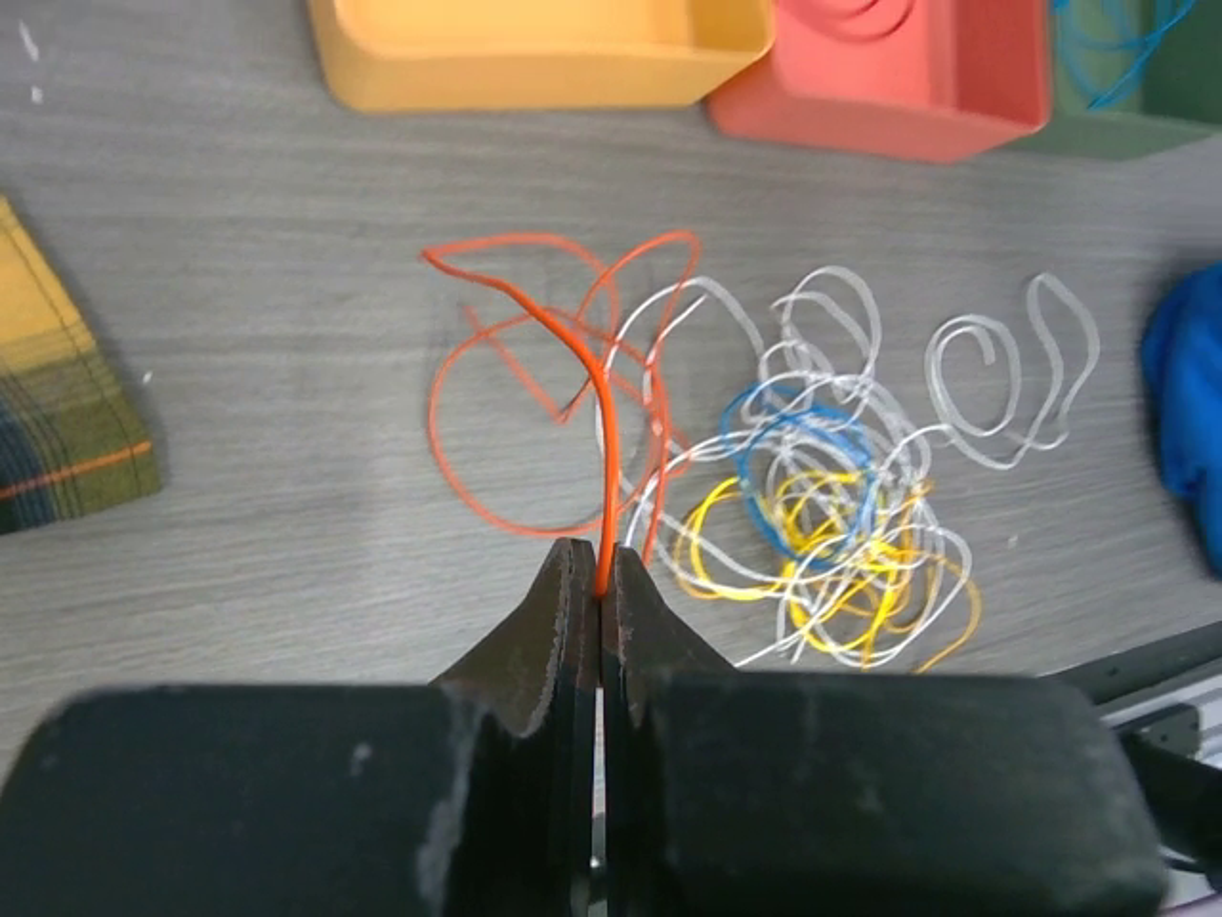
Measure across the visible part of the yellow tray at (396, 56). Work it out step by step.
Physical span ≈ 17.9 cm
Edges: (319, 55), (762, 55)
Span in the image = 762 − 319 = 443 px
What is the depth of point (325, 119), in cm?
29.7
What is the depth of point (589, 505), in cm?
35.3
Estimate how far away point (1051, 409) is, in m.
0.50
